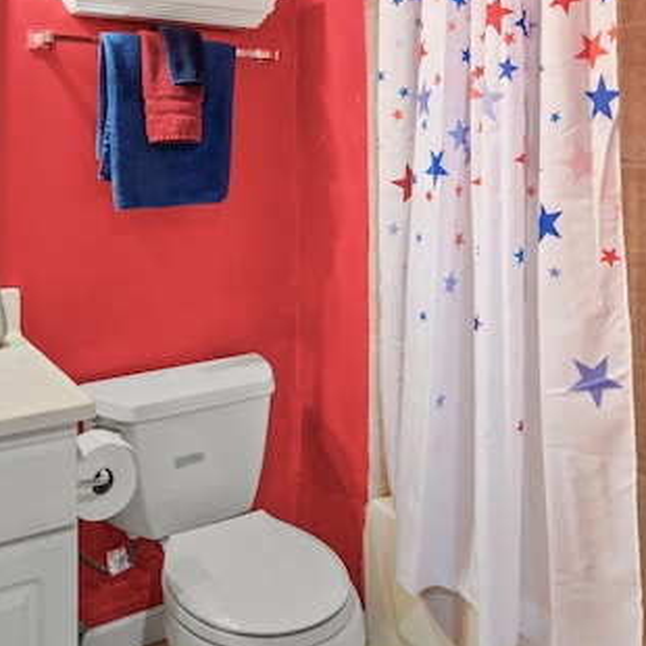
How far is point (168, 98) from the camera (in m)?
1.807
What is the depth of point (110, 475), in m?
1.533
